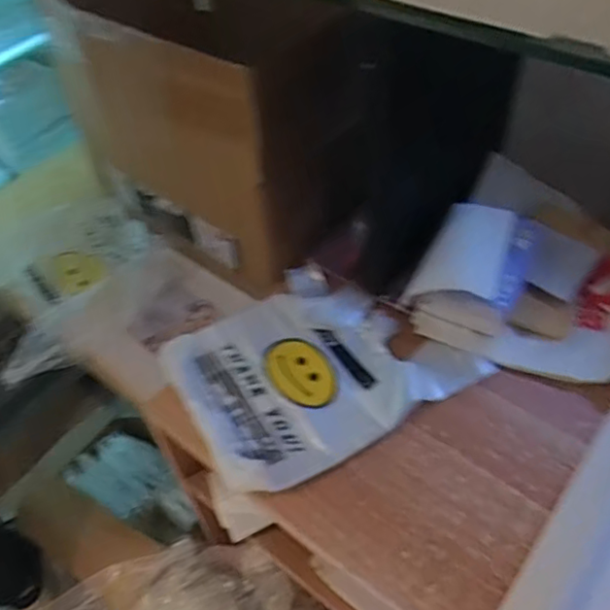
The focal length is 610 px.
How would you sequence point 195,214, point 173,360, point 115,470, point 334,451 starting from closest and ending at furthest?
1. point 334,451
2. point 173,360
3. point 195,214
4. point 115,470

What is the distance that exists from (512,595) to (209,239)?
549 millimetres

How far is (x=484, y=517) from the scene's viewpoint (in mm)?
595

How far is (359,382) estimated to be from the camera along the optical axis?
69.5 cm

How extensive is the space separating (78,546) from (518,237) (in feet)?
3.268

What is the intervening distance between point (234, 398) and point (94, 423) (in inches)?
29.79

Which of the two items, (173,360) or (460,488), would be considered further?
(173,360)

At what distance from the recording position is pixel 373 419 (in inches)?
25.86

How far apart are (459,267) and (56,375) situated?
108.4 centimetres

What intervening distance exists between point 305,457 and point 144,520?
763 mm

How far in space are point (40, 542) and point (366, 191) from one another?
38.49 inches

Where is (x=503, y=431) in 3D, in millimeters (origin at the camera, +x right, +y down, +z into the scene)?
(213, 136, 657)

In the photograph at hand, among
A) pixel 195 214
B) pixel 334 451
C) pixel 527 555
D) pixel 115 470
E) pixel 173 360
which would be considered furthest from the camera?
pixel 115 470

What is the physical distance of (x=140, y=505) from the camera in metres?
1.258

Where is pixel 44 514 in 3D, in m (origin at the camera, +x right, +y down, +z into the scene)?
(-0.512, 0.411, 1.202)

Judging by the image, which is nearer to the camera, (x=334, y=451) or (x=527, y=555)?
(x=527, y=555)

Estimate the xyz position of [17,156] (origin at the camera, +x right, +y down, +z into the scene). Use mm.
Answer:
(-711, -367, 1518)

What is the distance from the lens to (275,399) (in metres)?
0.694

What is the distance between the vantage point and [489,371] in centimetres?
69.5

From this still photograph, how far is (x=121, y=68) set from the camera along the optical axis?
2.229 ft

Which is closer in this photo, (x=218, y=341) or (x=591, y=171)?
(x=218, y=341)

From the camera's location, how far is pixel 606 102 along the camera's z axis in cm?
78.3

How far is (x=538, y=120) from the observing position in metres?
0.925
